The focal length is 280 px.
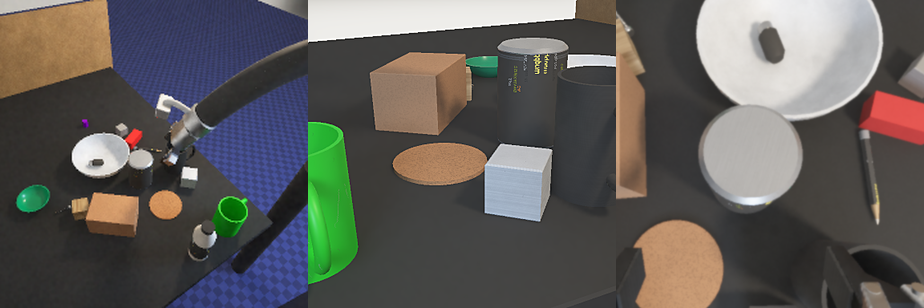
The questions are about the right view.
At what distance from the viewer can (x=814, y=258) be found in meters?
0.226

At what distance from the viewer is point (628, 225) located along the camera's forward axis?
272 millimetres

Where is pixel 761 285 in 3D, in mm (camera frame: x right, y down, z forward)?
(-8, 132, 274)

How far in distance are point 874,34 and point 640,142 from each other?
10.36 inches

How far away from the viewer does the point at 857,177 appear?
31.6 centimetres

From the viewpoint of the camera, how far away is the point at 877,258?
0.231 m

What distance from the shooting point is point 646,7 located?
344mm

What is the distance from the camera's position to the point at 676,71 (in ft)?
1.067

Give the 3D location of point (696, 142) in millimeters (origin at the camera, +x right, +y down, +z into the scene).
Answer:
(-82, -13, 305)

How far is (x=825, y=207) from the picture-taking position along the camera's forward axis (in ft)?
0.993

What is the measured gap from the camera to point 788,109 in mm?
310

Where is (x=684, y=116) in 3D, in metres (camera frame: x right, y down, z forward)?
(-0.097, -0.043, 0.311)

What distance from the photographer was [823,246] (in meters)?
0.241
